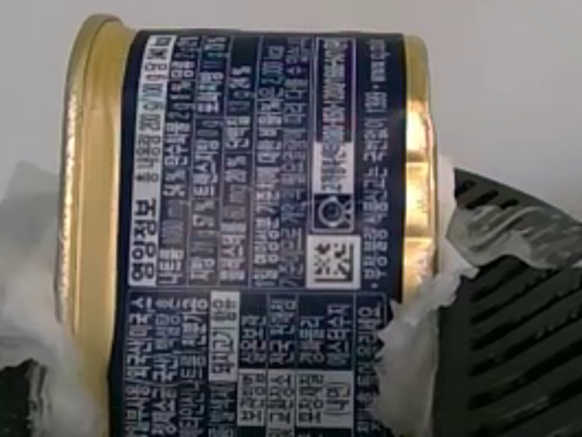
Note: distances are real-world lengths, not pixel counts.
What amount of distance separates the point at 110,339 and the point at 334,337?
2.7 cm

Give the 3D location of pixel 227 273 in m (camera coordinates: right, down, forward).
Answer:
(-0.008, 0.007, 0.106)

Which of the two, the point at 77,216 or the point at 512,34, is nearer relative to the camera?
the point at 77,216

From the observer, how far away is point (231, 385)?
105 mm

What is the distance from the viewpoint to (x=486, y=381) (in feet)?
0.288

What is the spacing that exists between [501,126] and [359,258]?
1.954 ft

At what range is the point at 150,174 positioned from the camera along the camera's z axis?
0.107 meters

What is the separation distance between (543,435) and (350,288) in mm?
32

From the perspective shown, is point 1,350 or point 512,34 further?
point 512,34

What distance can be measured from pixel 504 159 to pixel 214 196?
0.618 metres

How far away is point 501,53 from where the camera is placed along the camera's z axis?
636mm

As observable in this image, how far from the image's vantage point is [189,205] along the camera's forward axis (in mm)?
107

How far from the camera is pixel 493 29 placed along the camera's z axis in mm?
623

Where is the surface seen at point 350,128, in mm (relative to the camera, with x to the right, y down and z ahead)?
(8, -11, 107)

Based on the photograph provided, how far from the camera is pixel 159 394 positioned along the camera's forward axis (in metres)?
0.105

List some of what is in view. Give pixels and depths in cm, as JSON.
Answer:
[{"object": "gold-rimmed navy can", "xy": [260, 356], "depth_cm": 10.5}]

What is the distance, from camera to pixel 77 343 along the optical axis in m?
0.103
